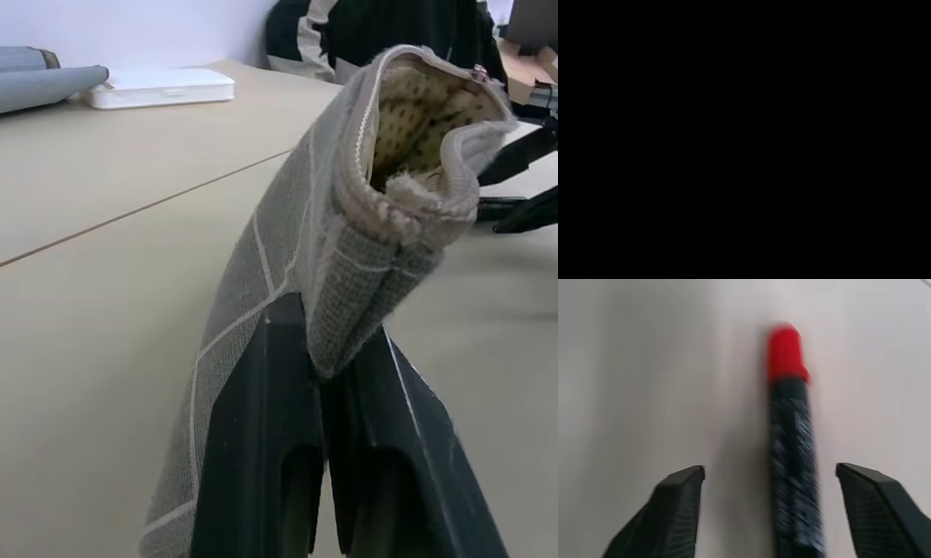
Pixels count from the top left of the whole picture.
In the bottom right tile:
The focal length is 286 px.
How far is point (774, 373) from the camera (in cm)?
13.1
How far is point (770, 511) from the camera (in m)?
0.12
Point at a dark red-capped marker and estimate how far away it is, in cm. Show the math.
Location: (793, 474)
Edges: (770, 477), (817, 473)
Apparent span = sqrt((817 - 770)^2 + (477 - 473)^2) = 47 px
True span: about 1.9 cm
Depth = focal length * true span / apparent span = 286 * 1.9 / 47 = 11.6 cm
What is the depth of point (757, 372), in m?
0.14
